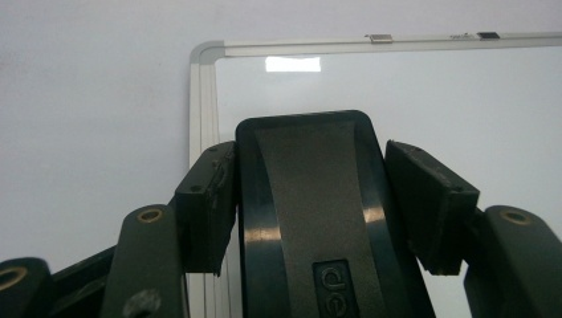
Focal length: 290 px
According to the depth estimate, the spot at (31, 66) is 206 mm from the camera.
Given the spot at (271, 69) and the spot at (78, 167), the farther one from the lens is the spot at (271, 69).
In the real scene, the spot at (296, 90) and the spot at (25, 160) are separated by 171 mm, point to point.
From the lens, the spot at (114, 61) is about 215 mm away.
